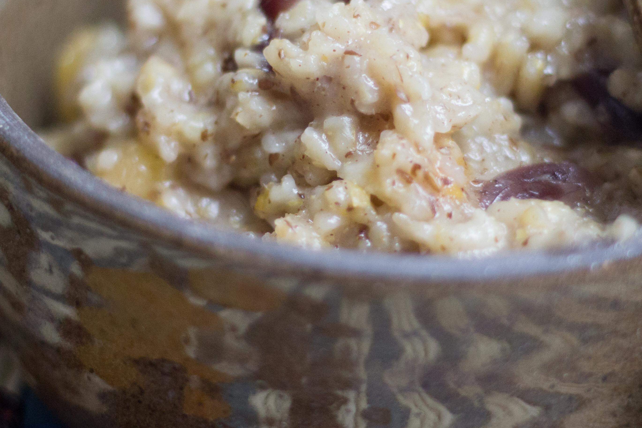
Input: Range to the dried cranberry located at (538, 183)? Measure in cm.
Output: 25.2 centimeters
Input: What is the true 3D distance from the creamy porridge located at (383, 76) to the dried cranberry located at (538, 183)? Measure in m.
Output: 0.029 meters
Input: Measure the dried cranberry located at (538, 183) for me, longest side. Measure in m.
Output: 0.017 meters
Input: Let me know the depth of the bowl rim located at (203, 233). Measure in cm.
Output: 21.9 centimeters
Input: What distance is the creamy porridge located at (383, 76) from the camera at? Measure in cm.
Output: 24.4 centimeters
